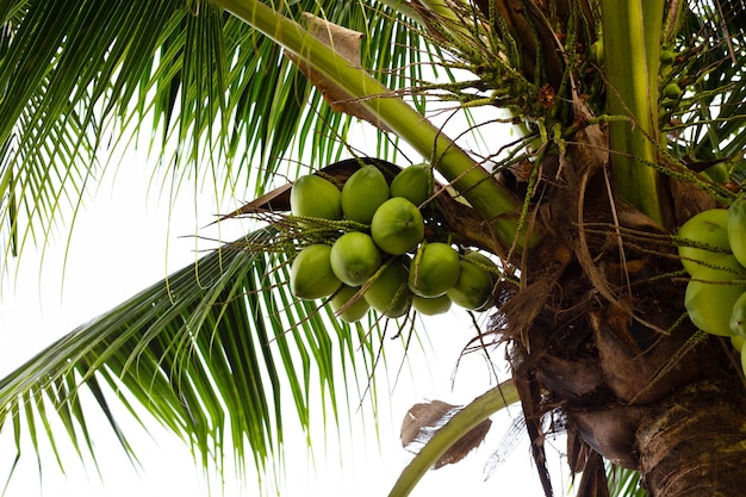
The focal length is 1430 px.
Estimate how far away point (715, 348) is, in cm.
521.4
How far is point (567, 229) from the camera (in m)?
5.17
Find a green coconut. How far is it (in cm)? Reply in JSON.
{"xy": [707, 236], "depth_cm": 482.7}
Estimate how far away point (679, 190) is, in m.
5.22
